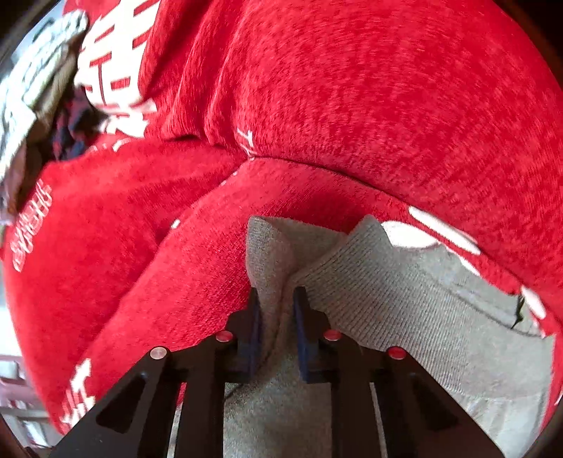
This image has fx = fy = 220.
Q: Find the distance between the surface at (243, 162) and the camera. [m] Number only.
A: 0.255
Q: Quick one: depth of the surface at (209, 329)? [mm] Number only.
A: 133
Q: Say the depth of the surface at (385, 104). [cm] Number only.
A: 10.3
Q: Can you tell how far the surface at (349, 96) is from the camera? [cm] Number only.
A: 11.2
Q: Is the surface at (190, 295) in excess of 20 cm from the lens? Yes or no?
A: No.
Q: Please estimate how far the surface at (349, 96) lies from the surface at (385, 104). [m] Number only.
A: 0.024
